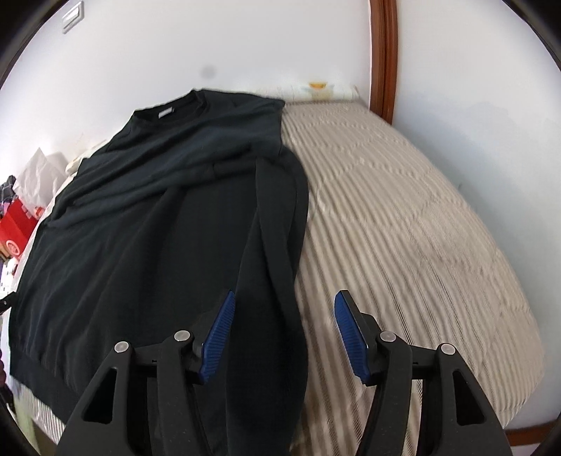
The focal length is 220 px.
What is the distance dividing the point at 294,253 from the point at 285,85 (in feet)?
1.521

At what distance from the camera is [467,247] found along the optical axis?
16.1cm

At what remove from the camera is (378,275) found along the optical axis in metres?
0.158

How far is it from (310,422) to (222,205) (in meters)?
0.192

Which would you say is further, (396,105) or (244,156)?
(396,105)

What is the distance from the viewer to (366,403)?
0.097 m

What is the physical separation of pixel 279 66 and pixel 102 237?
523 mm

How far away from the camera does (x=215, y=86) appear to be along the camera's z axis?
0.430m

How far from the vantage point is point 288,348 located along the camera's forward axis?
0.387ft

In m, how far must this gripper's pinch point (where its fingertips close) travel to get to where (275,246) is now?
0.042

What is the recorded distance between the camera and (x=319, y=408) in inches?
3.91

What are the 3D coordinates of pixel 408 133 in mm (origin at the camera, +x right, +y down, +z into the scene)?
(310, -262, 434)

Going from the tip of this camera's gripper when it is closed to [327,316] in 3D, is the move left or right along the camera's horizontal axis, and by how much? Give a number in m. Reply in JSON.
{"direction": "right", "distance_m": 0.028}

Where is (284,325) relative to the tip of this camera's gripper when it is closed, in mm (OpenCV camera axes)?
(-1, 18, -3)

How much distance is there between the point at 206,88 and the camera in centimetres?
40.3

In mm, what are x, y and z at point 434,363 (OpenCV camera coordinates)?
(57, 48, 57)

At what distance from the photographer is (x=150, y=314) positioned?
0.436 feet

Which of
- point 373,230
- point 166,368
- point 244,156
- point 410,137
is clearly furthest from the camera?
point 410,137

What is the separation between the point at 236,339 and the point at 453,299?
0.171 metres

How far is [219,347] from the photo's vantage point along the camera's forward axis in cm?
8.0

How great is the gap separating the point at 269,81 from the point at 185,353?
576 millimetres

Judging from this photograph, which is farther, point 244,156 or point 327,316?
point 244,156

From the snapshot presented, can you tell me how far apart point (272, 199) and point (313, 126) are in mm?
203

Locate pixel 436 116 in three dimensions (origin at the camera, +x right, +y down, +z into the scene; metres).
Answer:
(0.330, -0.264, 0.332)

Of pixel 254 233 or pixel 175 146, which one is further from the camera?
pixel 175 146

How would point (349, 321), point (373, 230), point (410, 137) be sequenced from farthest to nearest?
1. point (410, 137)
2. point (373, 230)
3. point (349, 321)

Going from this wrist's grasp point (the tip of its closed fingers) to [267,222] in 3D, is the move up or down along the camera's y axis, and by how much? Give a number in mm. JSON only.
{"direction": "up", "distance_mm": 49}
